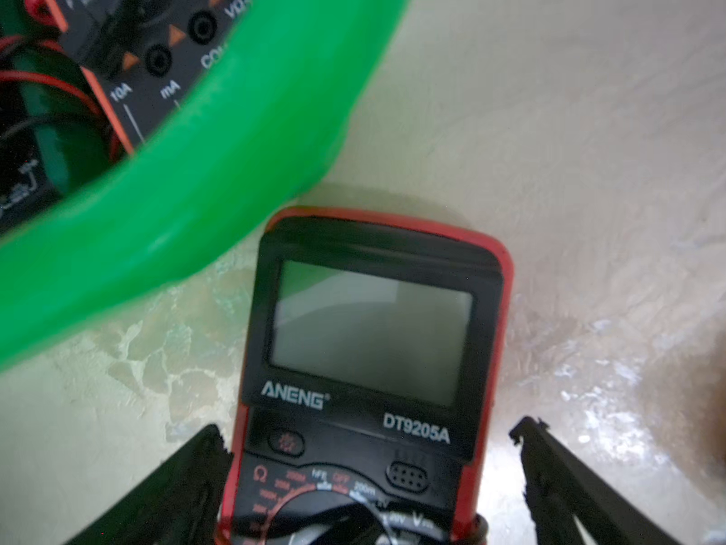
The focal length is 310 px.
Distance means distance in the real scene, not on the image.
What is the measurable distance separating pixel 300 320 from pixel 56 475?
0.18m

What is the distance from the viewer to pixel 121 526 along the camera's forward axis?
2.46 inches

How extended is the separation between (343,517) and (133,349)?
131 millimetres

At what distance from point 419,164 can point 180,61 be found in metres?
0.09

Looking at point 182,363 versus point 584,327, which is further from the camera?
point 182,363

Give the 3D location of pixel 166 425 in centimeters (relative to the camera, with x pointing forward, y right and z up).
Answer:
(15.6, -9.8, -7.1)

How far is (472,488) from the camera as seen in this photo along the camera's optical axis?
0.09 metres

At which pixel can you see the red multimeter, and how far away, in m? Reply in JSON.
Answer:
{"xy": [375, 329], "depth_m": 0.099}

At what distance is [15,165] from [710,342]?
265 millimetres

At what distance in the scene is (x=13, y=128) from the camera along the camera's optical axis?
0.12 meters

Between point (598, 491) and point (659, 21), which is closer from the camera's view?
point (598, 491)

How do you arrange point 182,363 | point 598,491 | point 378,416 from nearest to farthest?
1. point 598,491
2. point 378,416
3. point 182,363

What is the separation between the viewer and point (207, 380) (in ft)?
0.49

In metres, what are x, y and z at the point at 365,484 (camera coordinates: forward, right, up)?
(0.098, 0.001, -0.063)

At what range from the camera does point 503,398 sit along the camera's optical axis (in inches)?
4.78

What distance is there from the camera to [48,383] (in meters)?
0.17

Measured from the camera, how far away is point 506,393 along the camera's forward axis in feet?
0.40

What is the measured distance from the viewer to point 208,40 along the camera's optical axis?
103 mm
